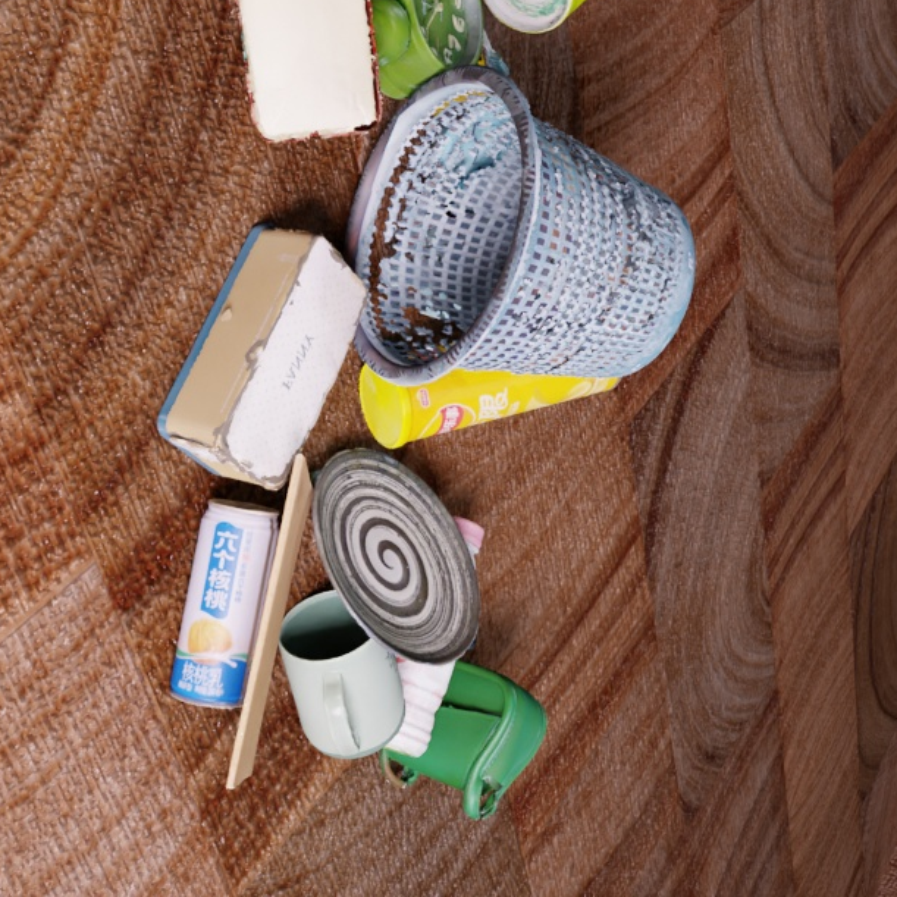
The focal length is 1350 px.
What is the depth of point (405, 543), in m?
1.052
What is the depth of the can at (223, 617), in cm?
92.1
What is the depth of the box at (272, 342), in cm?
92.1
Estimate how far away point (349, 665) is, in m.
0.972
